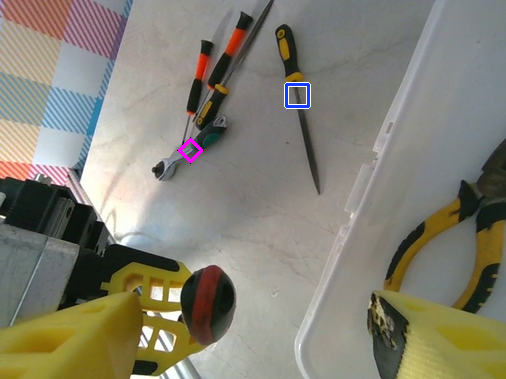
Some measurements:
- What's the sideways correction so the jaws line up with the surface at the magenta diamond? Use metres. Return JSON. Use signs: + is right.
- {"right_m": -0.080}
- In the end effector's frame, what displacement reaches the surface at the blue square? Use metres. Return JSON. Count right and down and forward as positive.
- {"right_m": 0.044, "down_m": -0.022, "forward_m": 0.249}
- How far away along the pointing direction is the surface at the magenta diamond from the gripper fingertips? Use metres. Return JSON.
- {"value_m": 0.318}
